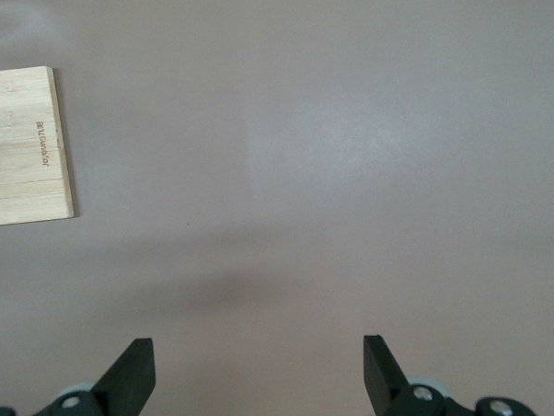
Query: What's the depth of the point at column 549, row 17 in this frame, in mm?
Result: 533 millimetres
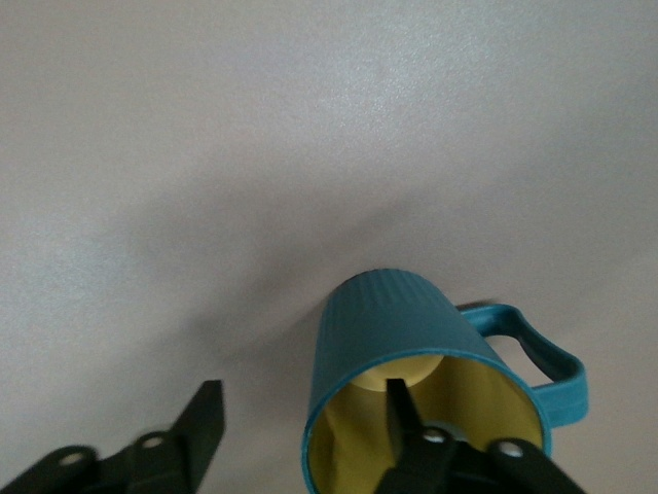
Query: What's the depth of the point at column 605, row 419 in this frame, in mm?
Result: 240 millimetres
